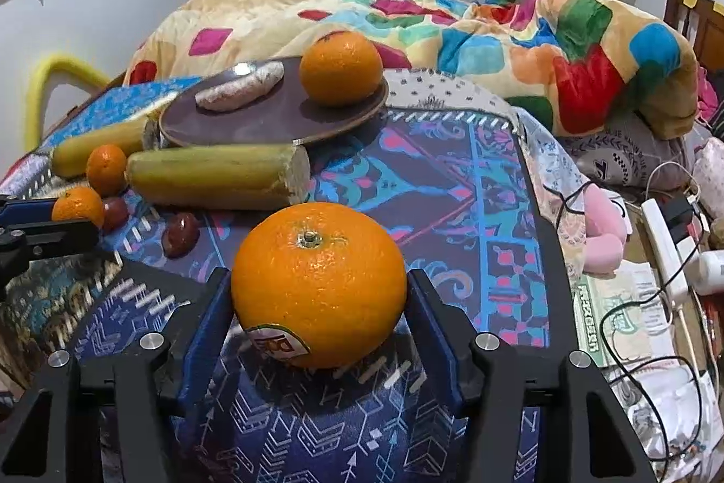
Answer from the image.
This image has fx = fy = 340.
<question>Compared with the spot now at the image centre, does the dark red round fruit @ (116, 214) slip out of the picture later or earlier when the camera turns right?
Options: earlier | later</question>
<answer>earlier</answer>
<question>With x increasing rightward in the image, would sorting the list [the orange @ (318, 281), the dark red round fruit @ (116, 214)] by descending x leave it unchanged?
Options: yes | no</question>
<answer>yes</answer>
